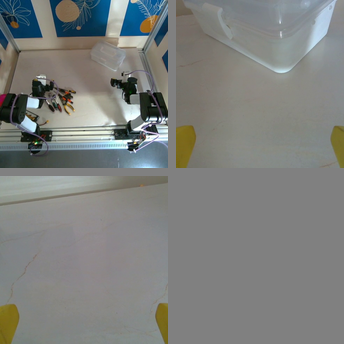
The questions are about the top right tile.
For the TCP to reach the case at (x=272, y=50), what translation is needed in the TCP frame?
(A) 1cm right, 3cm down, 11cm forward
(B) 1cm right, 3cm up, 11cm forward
(B) 1cm right, 3cm up, 11cm forward
